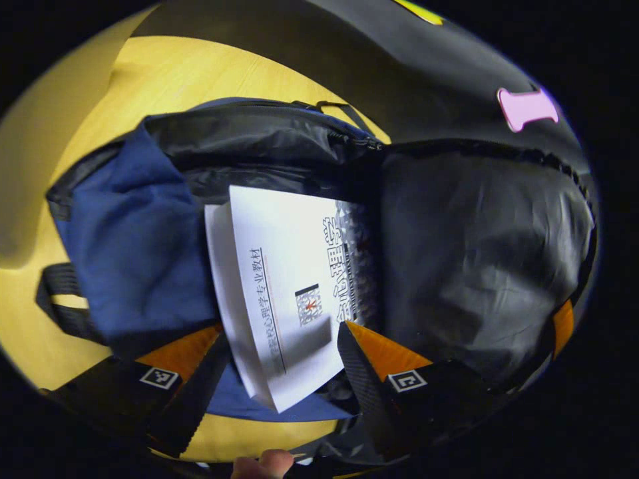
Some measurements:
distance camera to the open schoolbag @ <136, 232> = 9.0 centimeters
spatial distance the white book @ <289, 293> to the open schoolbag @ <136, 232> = 10.3 centimeters
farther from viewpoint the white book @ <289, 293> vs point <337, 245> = point <337, 245>
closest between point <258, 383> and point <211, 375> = point <211, 375>
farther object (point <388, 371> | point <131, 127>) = point <131, 127>
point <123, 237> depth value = 8.3 centimeters
